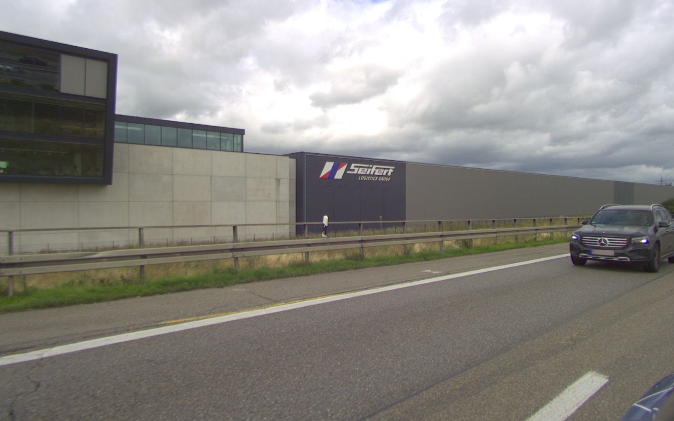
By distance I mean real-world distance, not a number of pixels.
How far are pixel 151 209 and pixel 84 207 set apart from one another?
28.6 feet

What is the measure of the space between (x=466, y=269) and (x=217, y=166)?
60631 mm

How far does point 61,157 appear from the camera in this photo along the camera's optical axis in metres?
69.4

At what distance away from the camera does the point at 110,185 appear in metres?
55.3

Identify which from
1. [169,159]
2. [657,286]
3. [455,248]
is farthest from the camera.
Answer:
[169,159]

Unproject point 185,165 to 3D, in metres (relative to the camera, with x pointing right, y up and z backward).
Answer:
(-23.73, 6.81, -61.97)

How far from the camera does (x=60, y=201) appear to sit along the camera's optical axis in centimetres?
5158

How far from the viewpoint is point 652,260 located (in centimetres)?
1017

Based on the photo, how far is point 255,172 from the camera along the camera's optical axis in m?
69.9

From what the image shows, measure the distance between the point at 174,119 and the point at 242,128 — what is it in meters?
12.5

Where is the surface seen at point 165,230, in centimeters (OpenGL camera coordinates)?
(-2610, -286, -6031)

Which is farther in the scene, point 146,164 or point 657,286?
point 146,164

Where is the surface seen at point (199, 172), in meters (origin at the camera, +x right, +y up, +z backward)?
(-22.09, 5.84, -63.37)

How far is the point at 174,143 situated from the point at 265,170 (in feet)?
53.4

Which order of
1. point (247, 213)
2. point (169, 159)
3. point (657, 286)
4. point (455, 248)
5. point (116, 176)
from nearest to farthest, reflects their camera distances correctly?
point (657, 286) < point (455, 248) < point (116, 176) < point (169, 159) < point (247, 213)

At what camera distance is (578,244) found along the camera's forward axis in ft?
36.6

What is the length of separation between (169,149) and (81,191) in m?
13.2

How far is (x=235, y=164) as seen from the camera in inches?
2652

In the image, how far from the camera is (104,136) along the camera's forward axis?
5141 cm

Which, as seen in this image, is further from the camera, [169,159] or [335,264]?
[169,159]

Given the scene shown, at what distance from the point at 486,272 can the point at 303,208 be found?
6830 cm

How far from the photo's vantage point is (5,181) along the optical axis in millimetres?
47827

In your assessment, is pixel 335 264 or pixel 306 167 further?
pixel 306 167
